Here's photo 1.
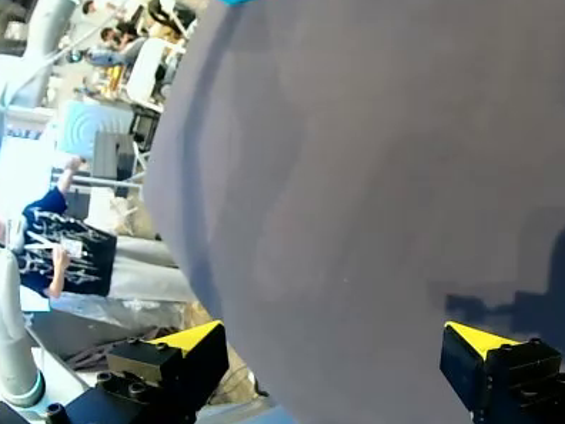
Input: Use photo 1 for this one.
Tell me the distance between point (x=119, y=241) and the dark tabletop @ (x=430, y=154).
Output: 66.4 inches
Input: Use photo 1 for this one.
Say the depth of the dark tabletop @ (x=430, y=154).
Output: 10.2 inches
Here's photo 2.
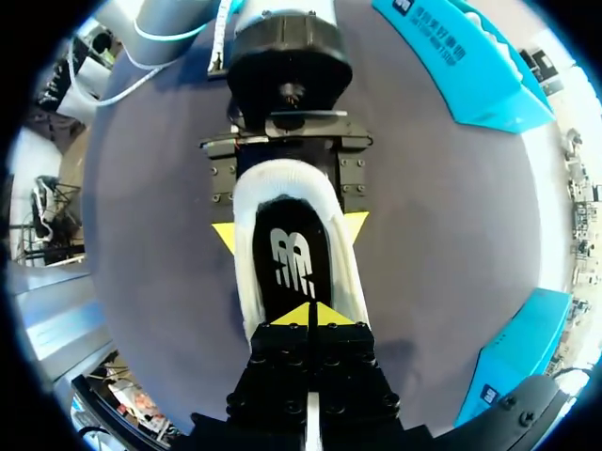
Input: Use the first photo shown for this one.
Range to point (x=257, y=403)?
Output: 28.8 inches
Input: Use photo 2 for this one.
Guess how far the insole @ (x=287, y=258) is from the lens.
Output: 6.0 inches
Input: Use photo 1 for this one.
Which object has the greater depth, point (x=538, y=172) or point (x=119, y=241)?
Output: point (x=119, y=241)
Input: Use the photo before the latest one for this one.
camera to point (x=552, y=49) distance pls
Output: 6.3 inches
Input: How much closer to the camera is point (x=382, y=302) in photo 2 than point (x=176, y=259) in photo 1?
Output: 19.2 inches
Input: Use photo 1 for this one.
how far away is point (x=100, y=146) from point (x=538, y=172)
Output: 123.2 inches
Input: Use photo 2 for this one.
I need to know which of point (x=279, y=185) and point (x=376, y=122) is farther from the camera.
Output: point (x=376, y=122)
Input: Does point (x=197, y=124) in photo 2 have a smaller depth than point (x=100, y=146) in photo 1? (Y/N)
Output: Y
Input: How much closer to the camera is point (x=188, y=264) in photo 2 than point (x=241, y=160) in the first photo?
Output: 12.5 inches
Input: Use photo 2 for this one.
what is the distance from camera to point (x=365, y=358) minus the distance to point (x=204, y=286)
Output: -4.6 inches
